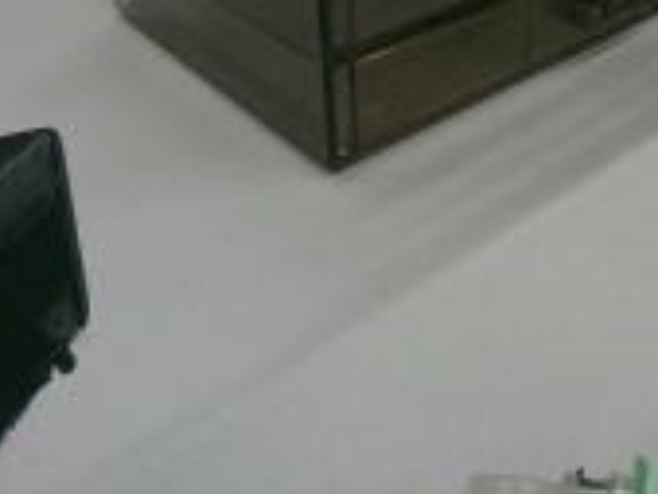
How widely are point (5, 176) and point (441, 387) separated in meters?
0.122

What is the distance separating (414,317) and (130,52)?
158 millimetres

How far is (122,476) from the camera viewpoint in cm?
17.4

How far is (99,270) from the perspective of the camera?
219 mm

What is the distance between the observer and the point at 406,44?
9.07 inches

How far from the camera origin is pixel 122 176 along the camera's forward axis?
0.810 ft

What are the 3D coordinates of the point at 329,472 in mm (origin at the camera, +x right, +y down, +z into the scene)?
(1, 44, 171)

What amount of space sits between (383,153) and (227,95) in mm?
58

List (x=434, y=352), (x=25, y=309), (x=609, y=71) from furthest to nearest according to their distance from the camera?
(x=609, y=71), (x=434, y=352), (x=25, y=309)

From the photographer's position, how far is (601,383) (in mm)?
181

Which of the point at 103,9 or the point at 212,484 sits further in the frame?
the point at 103,9

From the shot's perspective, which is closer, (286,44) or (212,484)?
(212,484)

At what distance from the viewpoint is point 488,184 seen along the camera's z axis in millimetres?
235

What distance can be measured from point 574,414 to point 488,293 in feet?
0.128

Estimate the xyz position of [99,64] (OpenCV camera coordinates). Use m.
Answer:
(-0.077, -0.063, 0.295)

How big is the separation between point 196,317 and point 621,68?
0.558 ft

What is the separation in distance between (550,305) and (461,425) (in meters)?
0.042

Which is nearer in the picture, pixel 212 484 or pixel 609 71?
pixel 212 484

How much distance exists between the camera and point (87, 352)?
0.653 feet

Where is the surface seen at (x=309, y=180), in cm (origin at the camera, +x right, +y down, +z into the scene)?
(-0.5, -1.9, 24.1)

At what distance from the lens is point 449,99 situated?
255 mm

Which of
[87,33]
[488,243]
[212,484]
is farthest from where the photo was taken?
[87,33]

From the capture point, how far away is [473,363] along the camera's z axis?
0.188 metres
